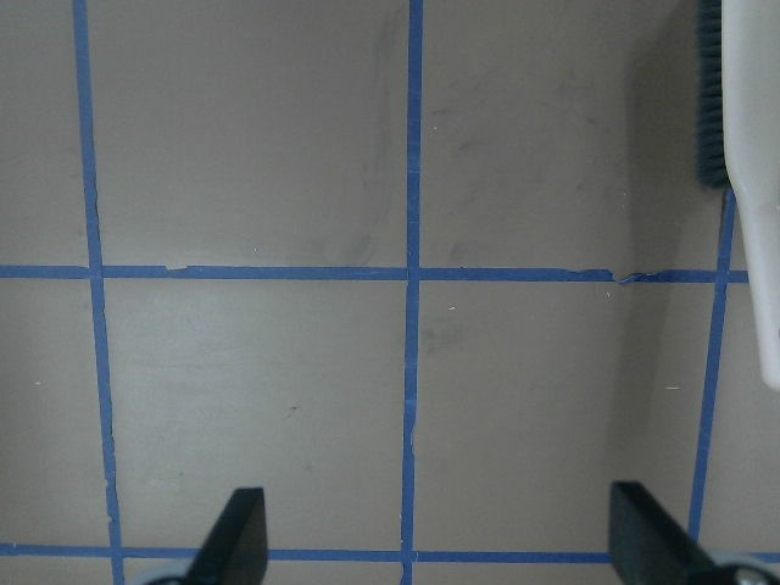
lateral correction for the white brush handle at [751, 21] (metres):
right: 0.215
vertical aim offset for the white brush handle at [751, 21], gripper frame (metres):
up: 0.212
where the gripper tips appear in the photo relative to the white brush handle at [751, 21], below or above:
below
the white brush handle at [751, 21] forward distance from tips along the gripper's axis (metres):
0.215
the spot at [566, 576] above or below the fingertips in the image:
below
